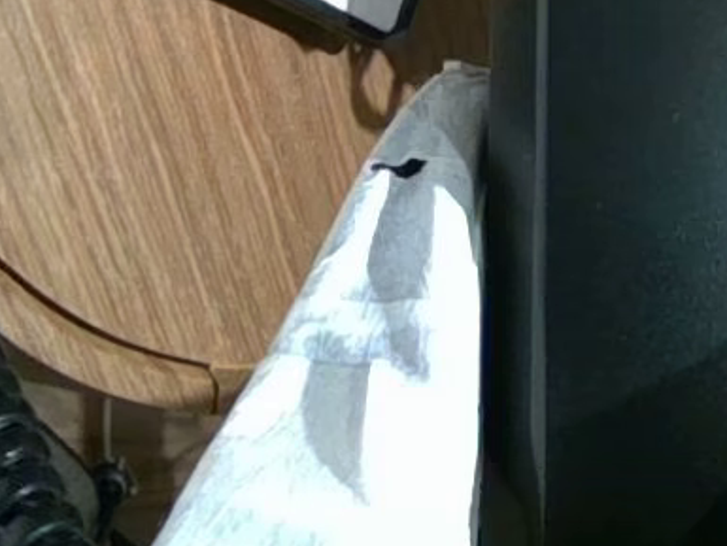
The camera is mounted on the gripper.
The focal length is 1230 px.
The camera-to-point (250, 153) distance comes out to 46.7 centimetres.
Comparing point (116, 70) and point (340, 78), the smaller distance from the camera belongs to point (116, 70).
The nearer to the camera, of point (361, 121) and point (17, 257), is point (17, 257).
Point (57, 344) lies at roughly 38.4 centimetres from the camera.
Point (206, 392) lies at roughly 43.6 centimetres from the camera.
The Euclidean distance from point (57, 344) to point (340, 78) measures 17.4 centimetres.
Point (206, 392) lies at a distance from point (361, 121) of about 13.9 centimetres.
